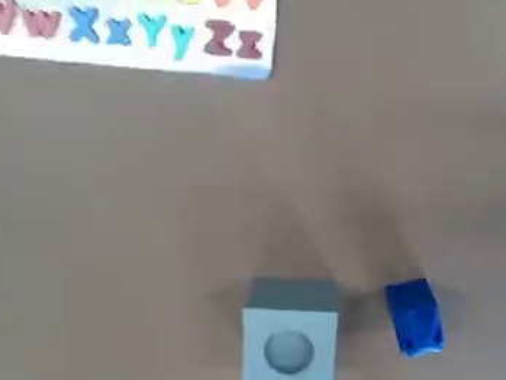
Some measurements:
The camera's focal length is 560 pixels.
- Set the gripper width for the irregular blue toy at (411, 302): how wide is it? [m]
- 0.046 metres
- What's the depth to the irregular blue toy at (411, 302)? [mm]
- 572 millimetres
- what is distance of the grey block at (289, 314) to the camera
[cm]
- 53.6 centimetres
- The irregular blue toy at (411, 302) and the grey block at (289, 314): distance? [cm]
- 12.6 centimetres
